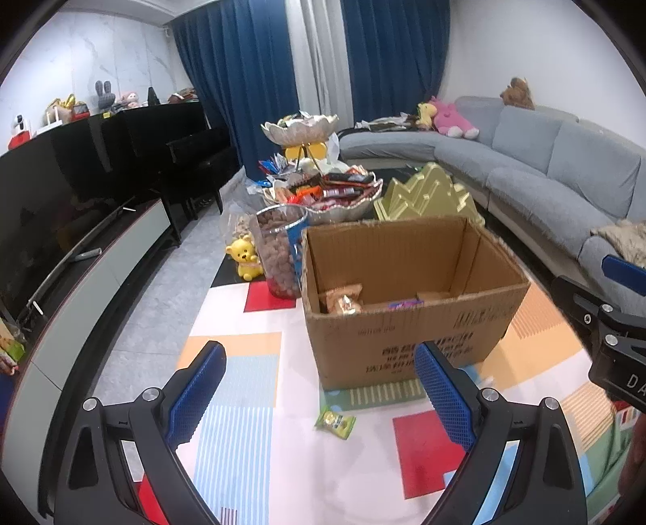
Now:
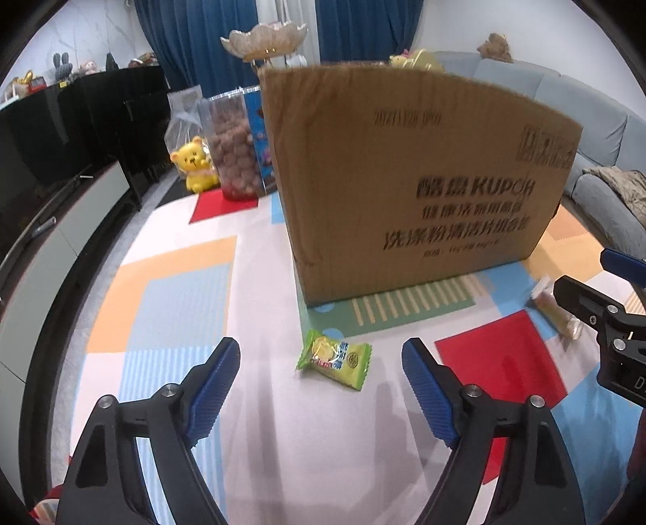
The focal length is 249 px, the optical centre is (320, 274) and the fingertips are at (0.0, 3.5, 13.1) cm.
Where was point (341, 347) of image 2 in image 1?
[339, 418]
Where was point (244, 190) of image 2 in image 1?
[286, 292]
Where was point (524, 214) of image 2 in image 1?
[467, 346]
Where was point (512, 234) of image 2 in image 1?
[459, 356]
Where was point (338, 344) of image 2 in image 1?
[337, 416]
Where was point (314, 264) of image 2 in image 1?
[328, 377]
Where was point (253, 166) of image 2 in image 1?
[293, 277]
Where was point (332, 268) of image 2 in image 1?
[338, 378]
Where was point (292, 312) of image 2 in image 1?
[315, 393]
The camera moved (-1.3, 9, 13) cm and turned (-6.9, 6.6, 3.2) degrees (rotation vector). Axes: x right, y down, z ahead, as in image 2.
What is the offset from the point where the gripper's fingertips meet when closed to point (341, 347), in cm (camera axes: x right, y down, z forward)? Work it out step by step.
In image 1: (339, 418)
Lens distortion: too large to triangulate
Estimated depth ≈ 14.1 cm
Right of the camera ≈ 1.3 cm
Down from the camera ≈ 4.3 cm
Offset = (right, down, depth) − fingertips = (1.3, 4.3, 14.1) − (0.0, 3.5, 13.1) = (1.3, 0.8, 1.0) cm
Between the fingers? maybe
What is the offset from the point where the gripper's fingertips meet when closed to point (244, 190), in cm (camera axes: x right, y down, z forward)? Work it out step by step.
In image 1: (286, 292)
Lens distortion: too large to triangulate
Estimated depth ≈ 29.1 cm
Right of the camera ≈ -9.5 cm
Down from the camera ≈ -10.6 cm
Offset = (right, down, depth) − fingertips = (-9.5, -10.6, 29.1) − (0.0, 3.5, 13.1) = (-9.5, -14.1, 16.0) cm
Between the fingers? no
